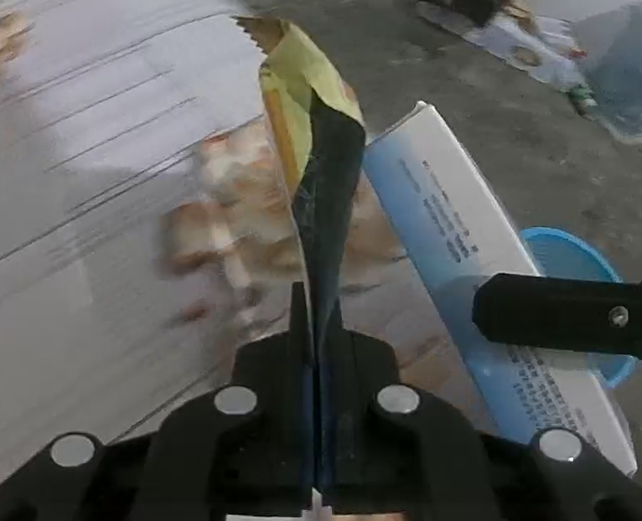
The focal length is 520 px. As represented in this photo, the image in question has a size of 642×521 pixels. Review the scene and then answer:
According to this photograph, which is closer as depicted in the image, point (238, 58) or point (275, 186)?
point (275, 186)

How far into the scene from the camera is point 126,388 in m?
0.191

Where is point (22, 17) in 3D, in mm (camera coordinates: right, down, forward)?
(-207, -159, 281)

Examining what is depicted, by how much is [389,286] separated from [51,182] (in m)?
0.174

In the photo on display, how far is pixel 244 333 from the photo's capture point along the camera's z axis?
21.8 centimetres

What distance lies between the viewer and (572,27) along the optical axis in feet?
4.555

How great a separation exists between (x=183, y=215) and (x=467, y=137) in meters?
0.974

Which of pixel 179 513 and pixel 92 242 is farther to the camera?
pixel 92 242

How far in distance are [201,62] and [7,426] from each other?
237 millimetres

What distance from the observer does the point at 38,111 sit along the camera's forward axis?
24.7 cm

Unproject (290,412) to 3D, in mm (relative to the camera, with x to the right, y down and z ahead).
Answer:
(-5, 26, 84)

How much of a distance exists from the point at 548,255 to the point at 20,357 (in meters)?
0.691

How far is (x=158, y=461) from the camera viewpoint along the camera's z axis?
6.8 cm

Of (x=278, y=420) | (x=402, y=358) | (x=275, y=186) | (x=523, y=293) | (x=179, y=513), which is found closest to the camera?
(x=179, y=513)

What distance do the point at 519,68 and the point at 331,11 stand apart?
568 millimetres

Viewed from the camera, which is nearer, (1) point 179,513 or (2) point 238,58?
(1) point 179,513

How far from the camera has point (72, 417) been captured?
17.8 cm

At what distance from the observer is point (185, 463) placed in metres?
0.068

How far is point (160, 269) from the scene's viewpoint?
223mm

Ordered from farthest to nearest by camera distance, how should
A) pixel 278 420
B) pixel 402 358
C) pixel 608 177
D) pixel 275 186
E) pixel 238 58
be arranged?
pixel 608 177
pixel 238 58
pixel 275 186
pixel 402 358
pixel 278 420

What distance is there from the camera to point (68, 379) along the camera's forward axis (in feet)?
0.608

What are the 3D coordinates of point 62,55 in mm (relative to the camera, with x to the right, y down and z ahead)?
(-161, -122, 272)

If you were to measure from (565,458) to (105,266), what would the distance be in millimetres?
200
